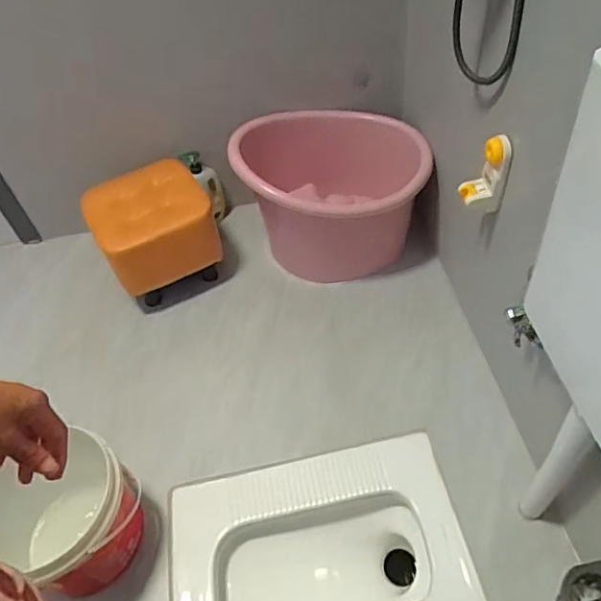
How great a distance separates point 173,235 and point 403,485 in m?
0.88

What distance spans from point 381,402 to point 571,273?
61.5cm

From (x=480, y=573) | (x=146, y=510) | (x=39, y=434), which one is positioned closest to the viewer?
(x=39, y=434)

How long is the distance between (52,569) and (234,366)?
683mm

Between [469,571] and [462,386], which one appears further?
[462,386]

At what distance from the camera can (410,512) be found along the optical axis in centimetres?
133.0

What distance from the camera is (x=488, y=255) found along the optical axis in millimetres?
1270

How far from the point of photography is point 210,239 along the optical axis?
1523 millimetres

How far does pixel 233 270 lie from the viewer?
170.5 cm

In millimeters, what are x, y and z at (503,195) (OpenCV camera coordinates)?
(433, -224, 1144)

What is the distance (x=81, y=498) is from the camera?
1.33m

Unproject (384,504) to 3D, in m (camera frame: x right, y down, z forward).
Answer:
(0.198, 0.476, 1.327)

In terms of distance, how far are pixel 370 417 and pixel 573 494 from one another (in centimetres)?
48.5

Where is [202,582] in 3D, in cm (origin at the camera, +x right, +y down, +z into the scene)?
(-20.6, 59.3, 122.9)

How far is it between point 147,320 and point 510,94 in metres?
1.21

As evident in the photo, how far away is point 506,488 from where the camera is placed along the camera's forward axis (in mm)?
1256

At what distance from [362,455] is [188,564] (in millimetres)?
449

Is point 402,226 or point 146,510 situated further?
point 402,226

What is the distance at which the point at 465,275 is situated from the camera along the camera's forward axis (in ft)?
4.70

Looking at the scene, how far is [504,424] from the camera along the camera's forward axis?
51.69 inches

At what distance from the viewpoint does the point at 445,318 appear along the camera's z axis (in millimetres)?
1557

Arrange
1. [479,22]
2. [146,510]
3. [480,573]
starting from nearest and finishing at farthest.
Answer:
1. [479,22]
2. [480,573]
3. [146,510]

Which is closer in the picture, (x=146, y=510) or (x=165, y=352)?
(x=146, y=510)
